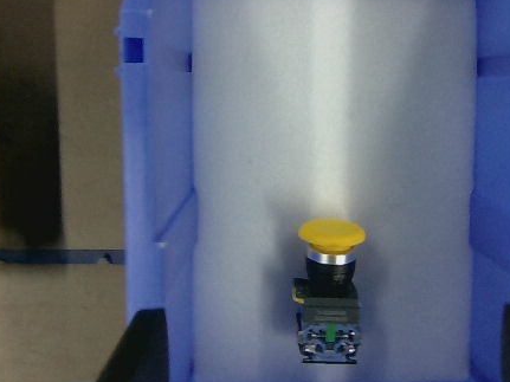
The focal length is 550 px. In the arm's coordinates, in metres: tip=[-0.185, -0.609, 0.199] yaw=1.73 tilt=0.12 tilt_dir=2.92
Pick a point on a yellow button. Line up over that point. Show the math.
Yellow button: pixel (329, 234)
Spot straight below the gripper: (298, 214)
Offset right in the picture ≈ 0.017 m
Offset up in the picture ≈ -0.009 m
Picture right, in the arm's axes = (cos(yaw), sin(yaw)) = (cos(1.73), sin(1.73)) = (-0.159, 0.987)
Picture up, in the arm's axes = (-sin(yaw), cos(yaw)) = (-0.987, -0.159)
Move = offset right × picture right + offset up × picture up = 0.017 × (-0.159, 0.987) + (-0.009) × (-0.987, -0.159) = (0.006, 0.018) m
Goal = tip + move = (-0.185, -0.609) + (0.006, 0.018) = (-0.179, -0.591) m
Distance to move = √(0.006² + 0.018²) = 0.019 m
Lined up before the move (within 0.02 m)? 0.019 < 0.02, so yes
